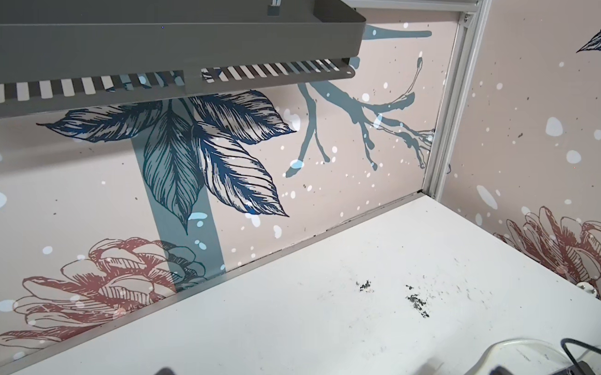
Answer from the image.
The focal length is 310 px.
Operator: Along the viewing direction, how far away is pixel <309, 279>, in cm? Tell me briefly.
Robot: Pixel <309, 279> has a depth from the camera of 54.9 cm.
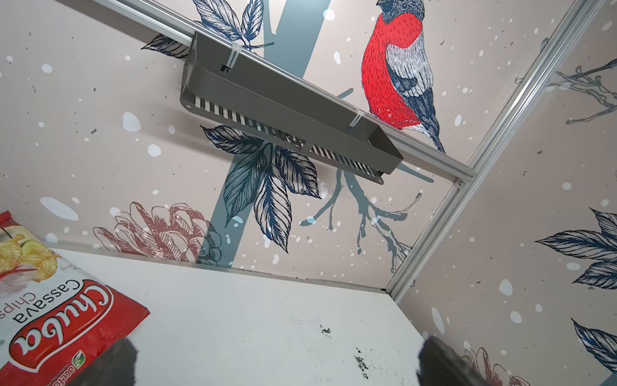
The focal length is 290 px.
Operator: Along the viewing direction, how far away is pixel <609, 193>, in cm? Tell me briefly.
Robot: Pixel <609, 193> has a depth from the camera of 64.5 cm.
